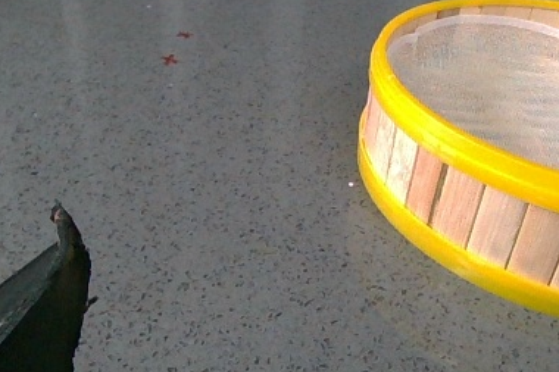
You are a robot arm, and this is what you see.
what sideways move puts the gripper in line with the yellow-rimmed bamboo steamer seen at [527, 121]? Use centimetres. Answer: To be in line with the yellow-rimmed bamboo steamer seen at [527, 121], the fingertips should slide 13.3 centimetres to the right.
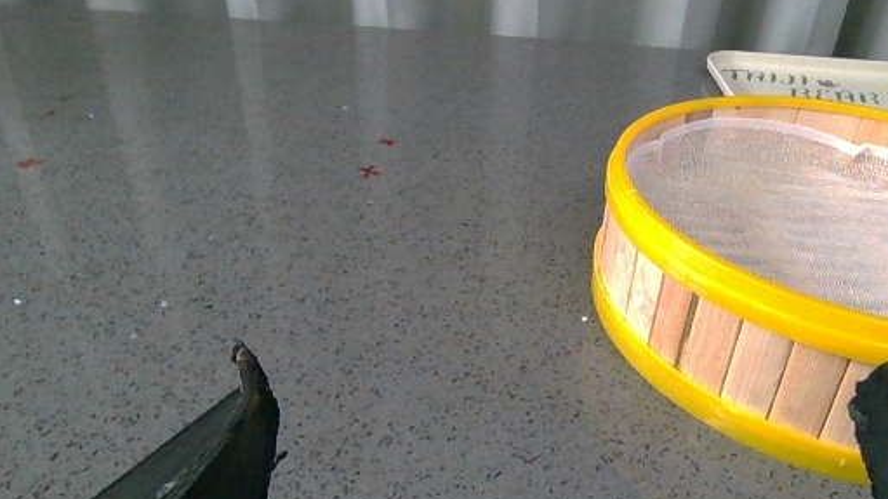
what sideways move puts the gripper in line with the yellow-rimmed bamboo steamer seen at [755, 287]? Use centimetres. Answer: To be in line with the yellow-rimmed bamboo steamer seen at [755, 287], the fingertips should slide 7.8 centimetres to the right.
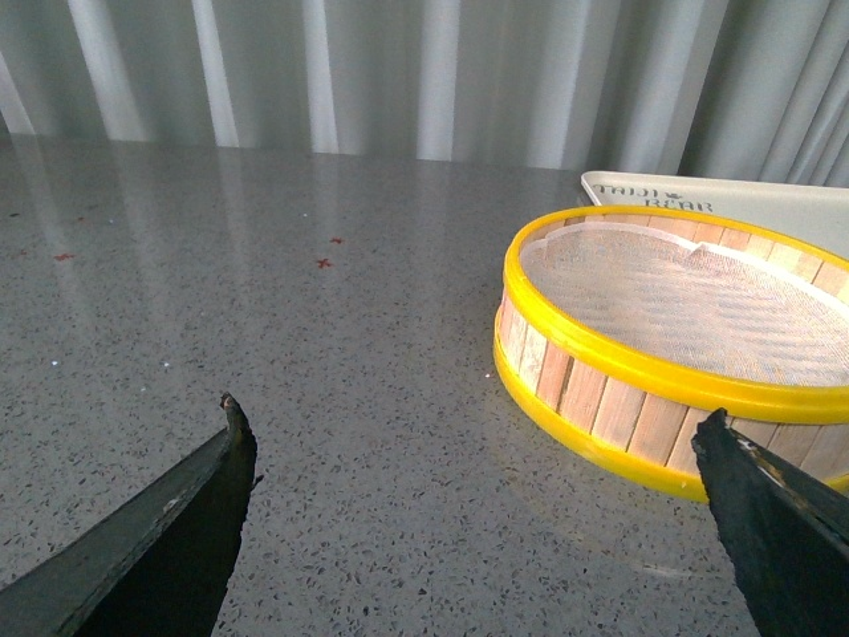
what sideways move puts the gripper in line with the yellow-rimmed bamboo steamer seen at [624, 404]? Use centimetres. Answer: To be in line with the yellow-rimmed bamboo steamer seen at [624, 404], the fingertips should slide 8.2 centimetres to the right.
